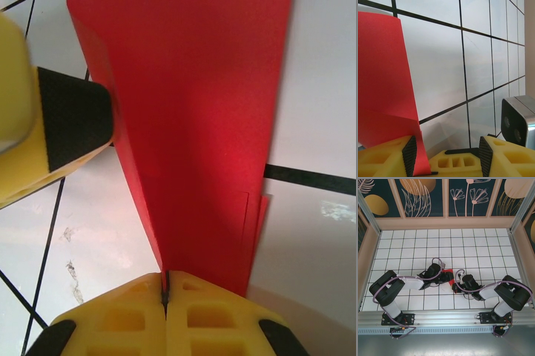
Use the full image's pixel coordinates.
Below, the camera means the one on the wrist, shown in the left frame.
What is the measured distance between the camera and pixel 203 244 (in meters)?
0.091

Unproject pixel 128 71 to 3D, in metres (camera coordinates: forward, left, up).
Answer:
(0.114, 0.019, 0.042)

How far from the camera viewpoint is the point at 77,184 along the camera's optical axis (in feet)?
0.478

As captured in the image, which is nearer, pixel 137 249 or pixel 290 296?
pixel 290 296

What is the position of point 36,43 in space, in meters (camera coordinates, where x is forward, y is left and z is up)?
(0.202, 0.101, 0.096)

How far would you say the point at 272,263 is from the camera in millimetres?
81

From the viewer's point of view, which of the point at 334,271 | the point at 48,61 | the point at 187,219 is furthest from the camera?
the point at 48,61

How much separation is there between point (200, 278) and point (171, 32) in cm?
8.5

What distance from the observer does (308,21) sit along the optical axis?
0.085 m

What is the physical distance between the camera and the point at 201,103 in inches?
3.80

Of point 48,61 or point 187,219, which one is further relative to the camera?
point 48,61

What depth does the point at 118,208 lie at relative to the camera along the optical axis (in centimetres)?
12.4

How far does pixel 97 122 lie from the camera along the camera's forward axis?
0.079 m

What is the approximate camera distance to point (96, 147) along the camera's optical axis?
3.20 inches

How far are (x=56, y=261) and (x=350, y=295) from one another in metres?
0.131

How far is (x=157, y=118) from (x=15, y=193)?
0.174 ft

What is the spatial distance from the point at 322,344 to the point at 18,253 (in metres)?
0.170
